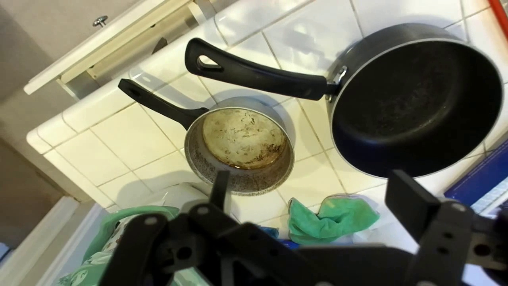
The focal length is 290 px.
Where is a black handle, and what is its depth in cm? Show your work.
Position in the image: (182, 115)
Edge pixels: (123, 91), (196, 119)
Apparent size = √((196 − 123)² + (119 − 91)²) = 78 px
True size ≈ 10.6 cm
Distance = focal length × true size / apparent size = 290 × 10.6 / 78 = 39.4 cm
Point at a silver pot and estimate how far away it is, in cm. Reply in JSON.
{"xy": [239, 143], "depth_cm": 49.2}
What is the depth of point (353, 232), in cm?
56.4
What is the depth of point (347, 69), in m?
0.344
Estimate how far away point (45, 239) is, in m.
1.662
